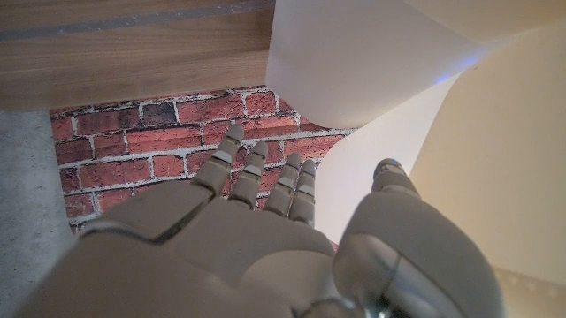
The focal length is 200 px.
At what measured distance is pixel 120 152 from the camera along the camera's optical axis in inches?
21.44

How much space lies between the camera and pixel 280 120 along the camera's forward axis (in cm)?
56.1

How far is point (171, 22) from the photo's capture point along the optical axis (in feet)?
0.990

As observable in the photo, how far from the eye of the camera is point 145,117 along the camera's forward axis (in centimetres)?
54.5

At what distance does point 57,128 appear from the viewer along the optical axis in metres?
0.539

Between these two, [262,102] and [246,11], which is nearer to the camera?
[246,11]

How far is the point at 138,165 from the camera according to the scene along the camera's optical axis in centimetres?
55.2

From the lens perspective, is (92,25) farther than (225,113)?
No

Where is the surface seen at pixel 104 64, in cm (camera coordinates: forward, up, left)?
(37.9, 18.0, 35.0)

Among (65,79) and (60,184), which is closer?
(65,79)

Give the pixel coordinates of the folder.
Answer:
(371, 62)

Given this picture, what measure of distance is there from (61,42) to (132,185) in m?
0.342

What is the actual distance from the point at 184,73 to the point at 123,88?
0.537ft

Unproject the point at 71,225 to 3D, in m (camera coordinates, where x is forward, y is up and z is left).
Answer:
(0.544, -0.153, 0.595)

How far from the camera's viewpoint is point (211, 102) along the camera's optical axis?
0.561 meters

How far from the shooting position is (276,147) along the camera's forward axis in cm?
55.9

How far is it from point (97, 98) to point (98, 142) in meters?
0.112

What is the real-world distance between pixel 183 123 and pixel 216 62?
21.9cm
